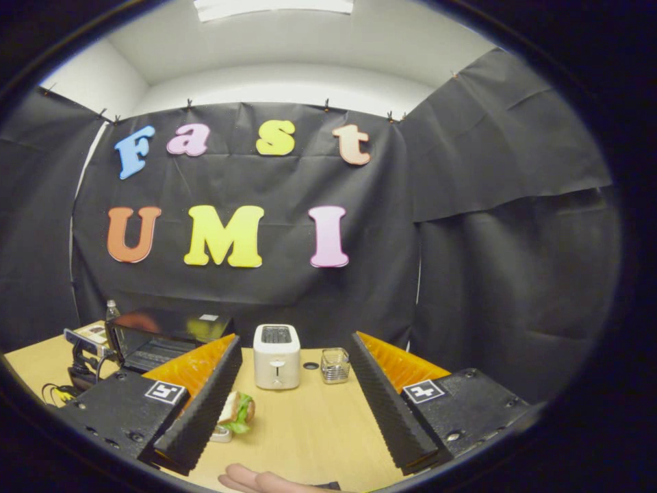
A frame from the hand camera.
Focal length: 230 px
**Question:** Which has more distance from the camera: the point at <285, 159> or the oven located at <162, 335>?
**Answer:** The point at <285, 159>.

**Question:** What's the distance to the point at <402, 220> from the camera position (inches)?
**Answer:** 42.6 in.

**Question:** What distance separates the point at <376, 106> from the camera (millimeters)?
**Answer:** 1148 mm.

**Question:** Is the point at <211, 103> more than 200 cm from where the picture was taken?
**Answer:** Nope.

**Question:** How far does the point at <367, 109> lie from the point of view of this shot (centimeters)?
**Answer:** 112.6 cm.

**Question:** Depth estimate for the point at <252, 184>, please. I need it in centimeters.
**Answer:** 92.6 cm.

